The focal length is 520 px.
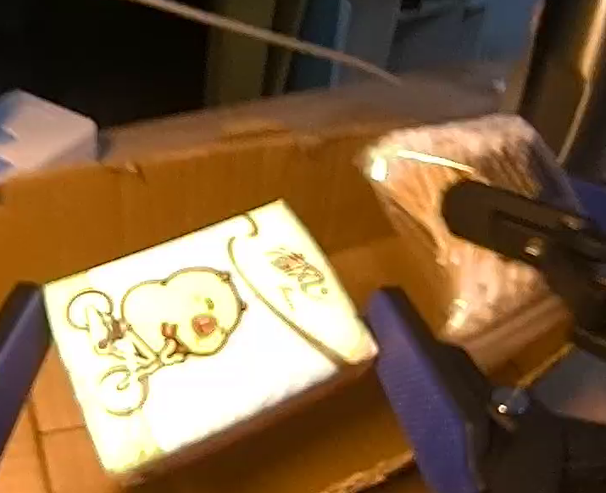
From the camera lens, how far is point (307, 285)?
117 mm

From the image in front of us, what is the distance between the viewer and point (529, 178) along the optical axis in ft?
0.570

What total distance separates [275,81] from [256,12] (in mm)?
158

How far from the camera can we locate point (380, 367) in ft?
0.368

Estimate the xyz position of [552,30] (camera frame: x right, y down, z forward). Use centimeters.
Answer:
(15.5, -11.9, 26.7)

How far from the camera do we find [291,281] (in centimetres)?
11.7

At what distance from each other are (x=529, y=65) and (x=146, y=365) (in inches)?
11.91

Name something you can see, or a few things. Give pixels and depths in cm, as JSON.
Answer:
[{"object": "power strip", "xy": [41, 131], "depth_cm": 25.5}, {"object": "swab bag", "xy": [497, 153], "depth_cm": 17.4}, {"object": "open cardboard box", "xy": [5, 240], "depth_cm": 16.4}]

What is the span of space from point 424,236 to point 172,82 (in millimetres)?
767

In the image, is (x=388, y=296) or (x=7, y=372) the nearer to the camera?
(x=7, y=372)

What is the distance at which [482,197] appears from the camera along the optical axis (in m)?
0.157

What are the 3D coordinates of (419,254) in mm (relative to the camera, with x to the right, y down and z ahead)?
(43, 4, 186)

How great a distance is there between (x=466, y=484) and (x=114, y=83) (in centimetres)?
82.3

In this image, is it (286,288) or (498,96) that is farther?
(498,96)

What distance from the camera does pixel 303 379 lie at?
0.106 metres

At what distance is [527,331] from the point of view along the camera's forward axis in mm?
173

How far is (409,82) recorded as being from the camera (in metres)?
0.453

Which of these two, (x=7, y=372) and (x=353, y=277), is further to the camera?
(x=353, y=277)
